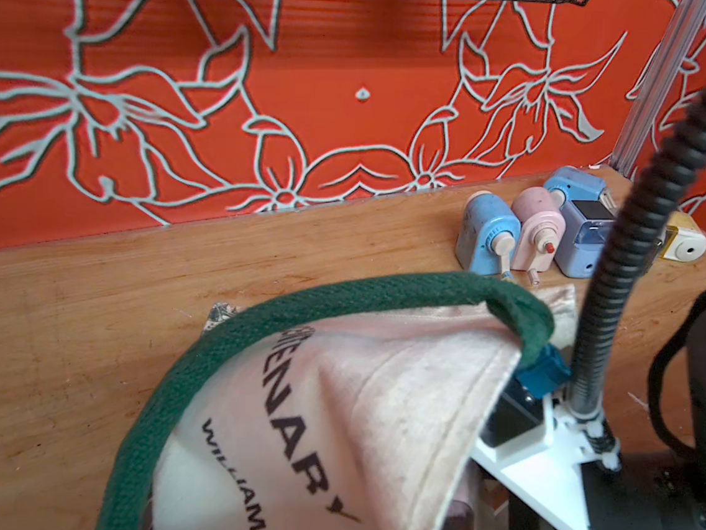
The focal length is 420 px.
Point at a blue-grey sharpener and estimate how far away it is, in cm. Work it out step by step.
Pixel: (491, 227)
Endpoints: (462, 227), (517, 241)
Apparent size = √((517 - 462)² + (241 - 227)²) = 57 px
Physical size ≈ 6.8 cm
Distance = focal length × physical size / apparent size = 420 × 6.8 / 57 = 50.1 cm
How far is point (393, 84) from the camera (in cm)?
57.7
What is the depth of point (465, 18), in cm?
56.6
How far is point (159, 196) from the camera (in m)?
0.527
